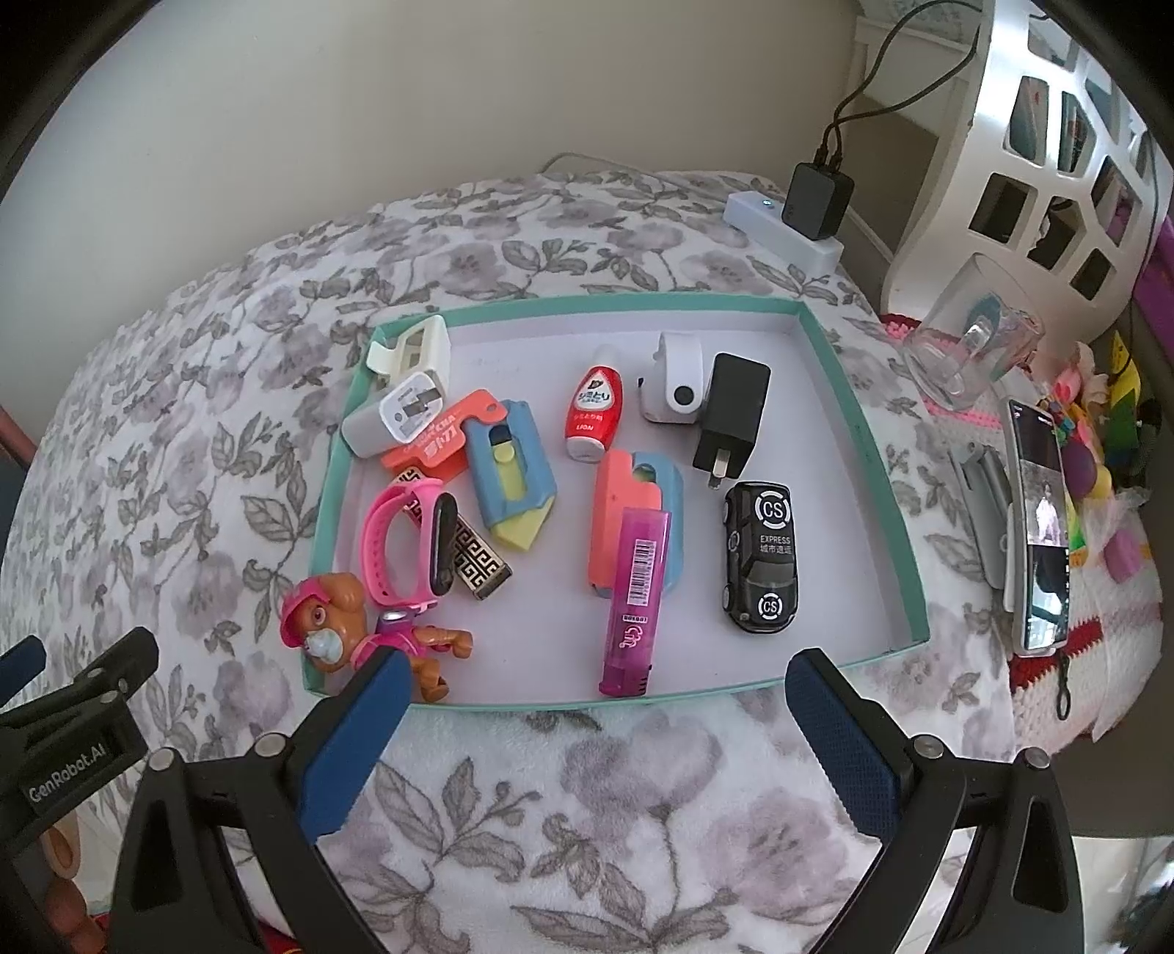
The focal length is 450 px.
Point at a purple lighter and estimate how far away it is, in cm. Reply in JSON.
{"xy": [642, 528], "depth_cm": 17.8}
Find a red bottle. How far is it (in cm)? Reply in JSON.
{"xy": [593, 415], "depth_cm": 22.8}
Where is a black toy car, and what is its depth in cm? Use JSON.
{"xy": [760, 597], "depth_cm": 18.9}
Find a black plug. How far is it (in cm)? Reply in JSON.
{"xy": [817, 197], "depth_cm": 26.9}
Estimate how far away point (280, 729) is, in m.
0.179
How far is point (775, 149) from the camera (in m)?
0.407
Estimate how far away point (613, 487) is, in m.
0.209
